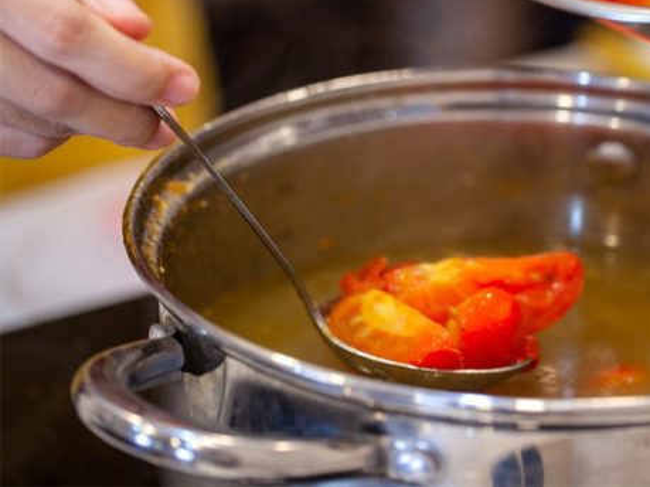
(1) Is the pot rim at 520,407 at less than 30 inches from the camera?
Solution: yes
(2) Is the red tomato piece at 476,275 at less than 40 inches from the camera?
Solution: yes
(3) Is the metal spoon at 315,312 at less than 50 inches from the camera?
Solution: yes
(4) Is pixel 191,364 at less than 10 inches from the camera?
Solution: no
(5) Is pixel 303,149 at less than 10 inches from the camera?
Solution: no
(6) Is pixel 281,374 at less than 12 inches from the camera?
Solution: no
